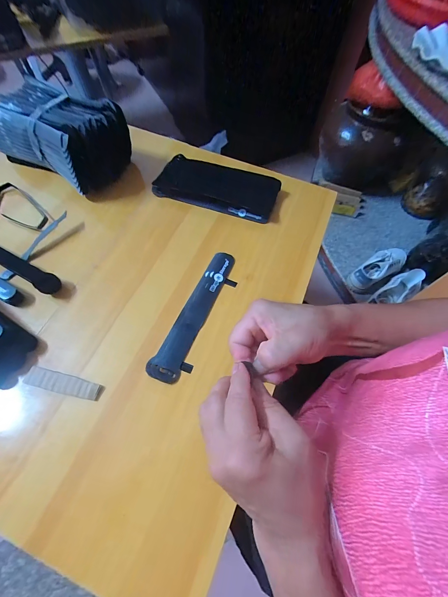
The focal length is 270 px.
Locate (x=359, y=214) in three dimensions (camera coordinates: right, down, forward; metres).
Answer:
(0.510, -0.318, 1.001)

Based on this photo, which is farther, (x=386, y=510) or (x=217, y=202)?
(x=217, y=202)

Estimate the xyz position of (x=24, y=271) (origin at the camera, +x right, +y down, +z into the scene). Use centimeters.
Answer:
(-26.7, -3.6, 35.5)

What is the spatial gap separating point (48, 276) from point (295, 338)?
0.328 m

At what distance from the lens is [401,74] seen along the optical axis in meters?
0.554

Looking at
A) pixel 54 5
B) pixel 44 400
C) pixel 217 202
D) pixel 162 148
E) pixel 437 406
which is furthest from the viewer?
pixel 54 5

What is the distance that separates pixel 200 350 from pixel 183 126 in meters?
1.376

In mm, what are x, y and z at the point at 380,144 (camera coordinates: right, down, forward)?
(539, -530, 913)

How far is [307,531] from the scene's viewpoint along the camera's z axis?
16.7 cm

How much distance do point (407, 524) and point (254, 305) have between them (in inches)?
6.87

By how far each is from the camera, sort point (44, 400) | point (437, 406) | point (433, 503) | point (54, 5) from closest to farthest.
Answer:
point (433, 503) → point (437, 406) → point (44, 400) → point (54, 5)

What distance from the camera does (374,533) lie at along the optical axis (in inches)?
5.99

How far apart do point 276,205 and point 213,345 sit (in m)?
0.266

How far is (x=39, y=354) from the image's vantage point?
12.77 inches

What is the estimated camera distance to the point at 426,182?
0.969m

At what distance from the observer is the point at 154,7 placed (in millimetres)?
777

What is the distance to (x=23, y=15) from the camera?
0.806 metres

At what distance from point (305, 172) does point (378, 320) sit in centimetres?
106.0

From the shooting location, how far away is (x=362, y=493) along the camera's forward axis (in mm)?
168

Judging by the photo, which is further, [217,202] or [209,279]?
[217,202]

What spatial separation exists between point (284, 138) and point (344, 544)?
1244 mm

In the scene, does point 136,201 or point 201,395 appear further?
point 136,201

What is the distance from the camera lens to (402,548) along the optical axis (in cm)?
13.9
